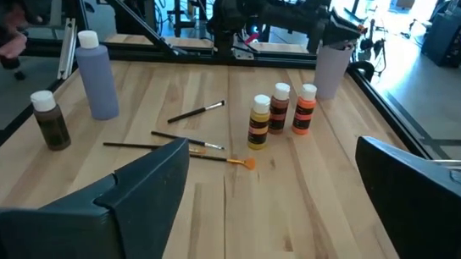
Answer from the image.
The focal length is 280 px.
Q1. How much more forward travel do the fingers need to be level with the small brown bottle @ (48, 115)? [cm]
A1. around 28 centimetres

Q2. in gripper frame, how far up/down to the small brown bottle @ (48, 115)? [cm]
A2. down: 11 centimetres

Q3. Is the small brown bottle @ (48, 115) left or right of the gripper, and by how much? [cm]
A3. left: 32 centimetres

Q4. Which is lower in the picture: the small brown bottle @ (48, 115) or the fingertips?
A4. the fingertips

